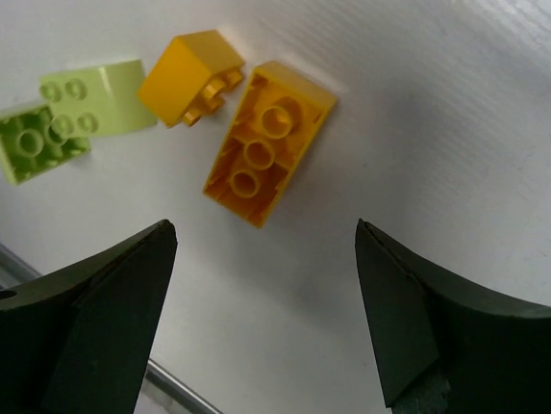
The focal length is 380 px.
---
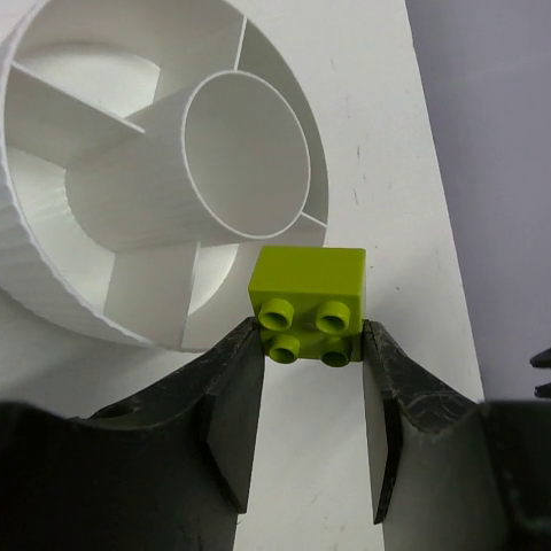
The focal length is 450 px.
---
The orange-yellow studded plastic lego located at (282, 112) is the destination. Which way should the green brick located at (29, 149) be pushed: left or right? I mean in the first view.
Right.
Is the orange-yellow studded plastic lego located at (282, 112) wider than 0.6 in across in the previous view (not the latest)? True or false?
True.
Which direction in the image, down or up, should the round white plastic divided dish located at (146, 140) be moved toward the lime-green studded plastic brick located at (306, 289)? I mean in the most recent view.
Down.
